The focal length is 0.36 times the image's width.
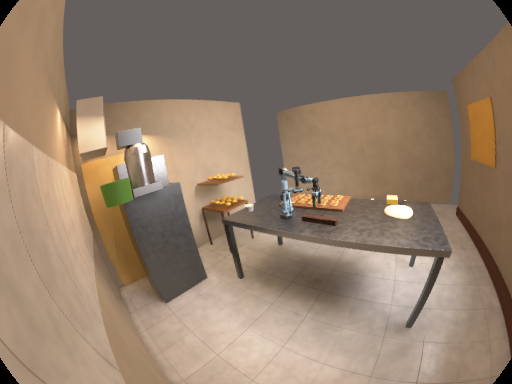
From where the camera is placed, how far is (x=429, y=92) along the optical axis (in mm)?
2337

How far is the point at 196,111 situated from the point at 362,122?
3.71 meters

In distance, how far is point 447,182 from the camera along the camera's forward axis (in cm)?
259.1

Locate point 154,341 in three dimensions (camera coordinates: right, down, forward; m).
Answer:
(-1.020, 1.502, 1.211)

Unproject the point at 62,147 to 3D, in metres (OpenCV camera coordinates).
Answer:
(-1.684, -0.387, 0.925)

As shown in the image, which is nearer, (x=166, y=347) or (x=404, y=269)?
(x=166, y=347)

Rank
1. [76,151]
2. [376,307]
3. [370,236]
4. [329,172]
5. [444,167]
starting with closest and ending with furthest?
[370,236], [376,307], [76,151], [444,167], [329,172]

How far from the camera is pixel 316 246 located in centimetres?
266.1

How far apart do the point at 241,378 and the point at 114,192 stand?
1.81 meters

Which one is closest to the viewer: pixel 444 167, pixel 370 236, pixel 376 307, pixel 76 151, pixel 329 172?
pixel 370 236

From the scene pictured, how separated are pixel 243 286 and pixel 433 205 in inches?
171.95

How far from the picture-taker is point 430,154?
277.0 cm

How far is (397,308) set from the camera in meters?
1.15

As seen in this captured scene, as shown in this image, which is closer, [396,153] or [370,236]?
[370,236]

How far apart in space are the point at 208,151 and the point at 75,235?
2.76m

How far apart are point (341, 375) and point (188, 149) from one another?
3.54 meters

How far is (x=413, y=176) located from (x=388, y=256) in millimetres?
2577

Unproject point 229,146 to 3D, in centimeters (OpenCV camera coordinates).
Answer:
(-54.9, -94.3, 370.7)

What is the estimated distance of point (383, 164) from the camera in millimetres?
3631

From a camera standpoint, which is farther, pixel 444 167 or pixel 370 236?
pixel 444 167

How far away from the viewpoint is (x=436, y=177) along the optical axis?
2.78 metres

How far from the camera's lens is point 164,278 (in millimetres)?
1811

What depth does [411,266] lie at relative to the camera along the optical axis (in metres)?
1.58
